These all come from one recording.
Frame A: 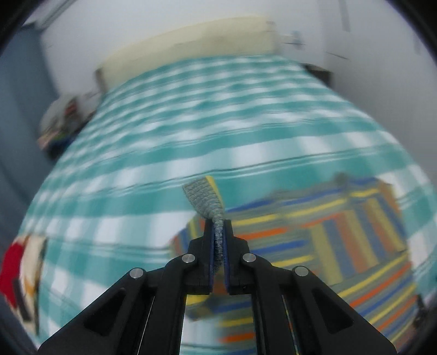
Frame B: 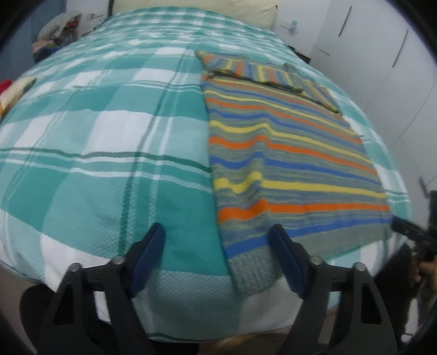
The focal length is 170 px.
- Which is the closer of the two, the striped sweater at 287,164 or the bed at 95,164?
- the bed
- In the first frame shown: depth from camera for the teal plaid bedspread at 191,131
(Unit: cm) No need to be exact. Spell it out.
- fifty-four centimetres
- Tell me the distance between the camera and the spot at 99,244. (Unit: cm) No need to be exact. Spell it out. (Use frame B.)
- ten centimetres
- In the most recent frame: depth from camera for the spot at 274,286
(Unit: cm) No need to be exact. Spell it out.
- eleven centimetres
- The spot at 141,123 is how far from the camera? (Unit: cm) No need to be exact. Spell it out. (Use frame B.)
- seventeen centimetres
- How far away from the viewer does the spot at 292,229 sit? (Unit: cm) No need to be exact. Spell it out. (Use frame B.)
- thirteen centimetres
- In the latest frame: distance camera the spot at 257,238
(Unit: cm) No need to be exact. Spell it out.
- twelve centimetres
